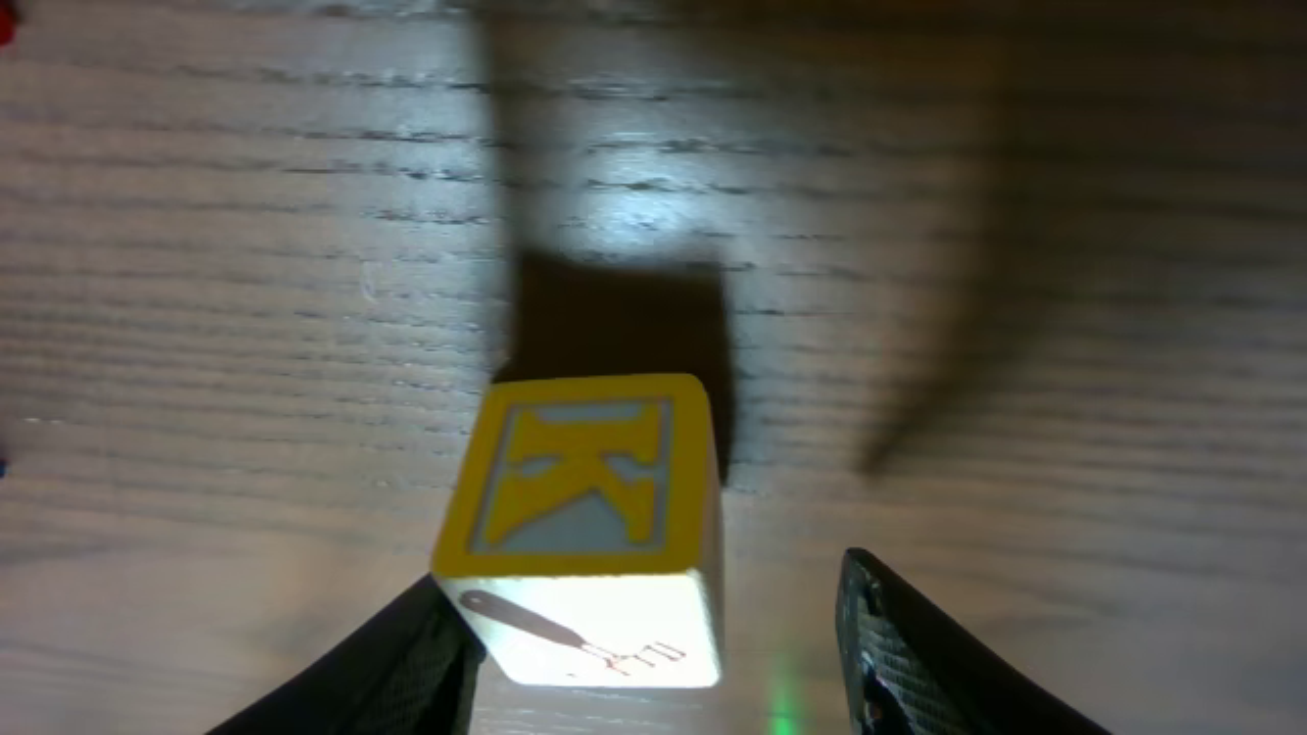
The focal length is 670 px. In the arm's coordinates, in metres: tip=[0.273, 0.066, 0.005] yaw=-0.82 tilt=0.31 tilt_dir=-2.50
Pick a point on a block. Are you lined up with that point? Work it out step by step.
Block: pixel (578, 548)
Spot straight below the gripper: (646, 608)
Offset right in the picture ≈ -0.007 m
Offset up in the picture ≈ 0.027 m
Picture right, in the arm's axes = (cos(yaw), sin(yaw)) = (cos(-0.82), sin(-0.82)) = (0.682, -0.731)
Picture up, in the arm's axes = (-sin(yaw), cos(yaw)) = (0.731, 0.682)
Move = offset right * picture right + offset up * picture up = -0.007 * (0.682, -0.731) + 0.027 * (0.731, 0.682) = (0.015, 0.024) m
Goal = tip + move = (0.273, 0.066) + (0.015, 0.024) = (0.288, 0.090) m
Distance to move = sqrt(0.015^2 + 0.024^2) = 0.028 m
Lined up (within 0.02 m)? 0.028 >= 0.02, so no
